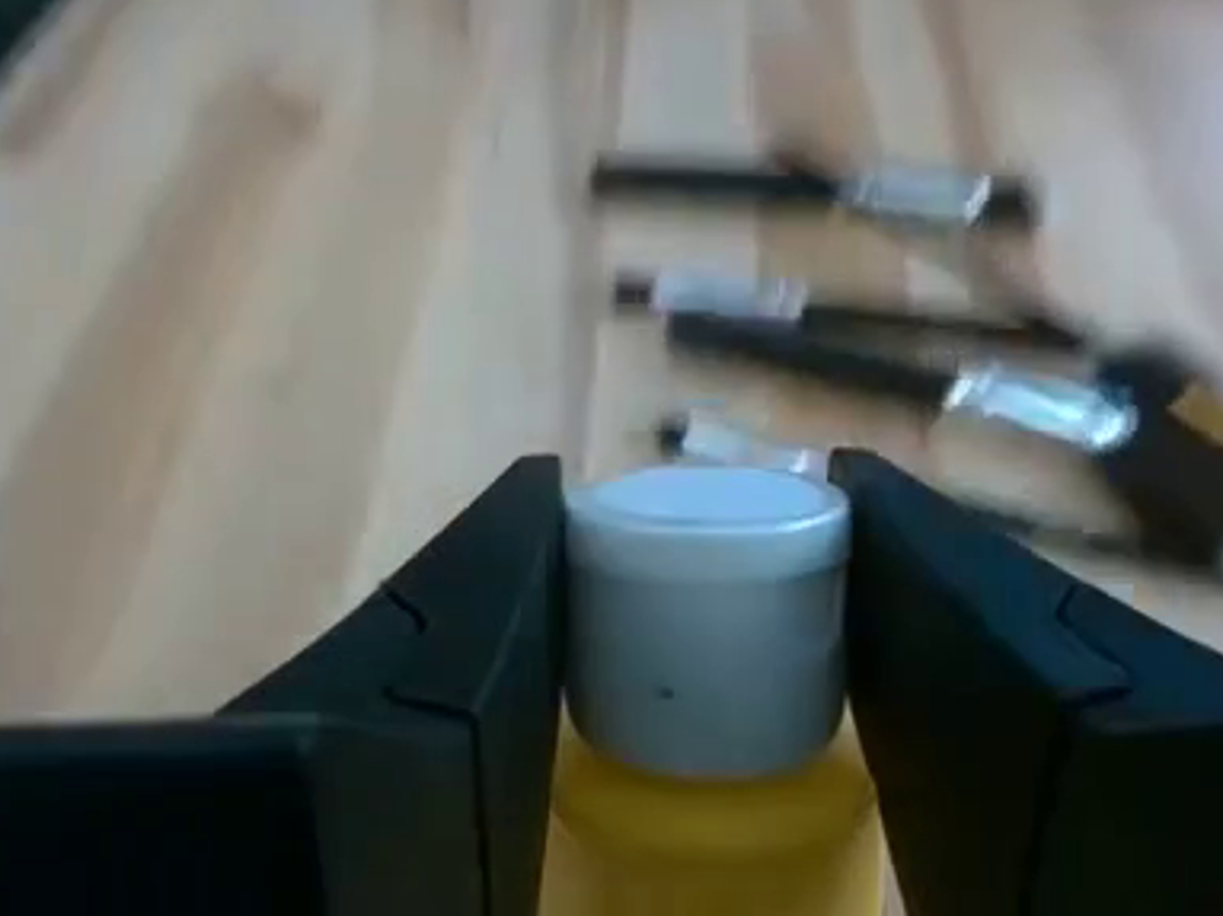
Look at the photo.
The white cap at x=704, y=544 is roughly 2.3 centimetres across.
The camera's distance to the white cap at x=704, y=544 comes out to 8.4 centimetres.
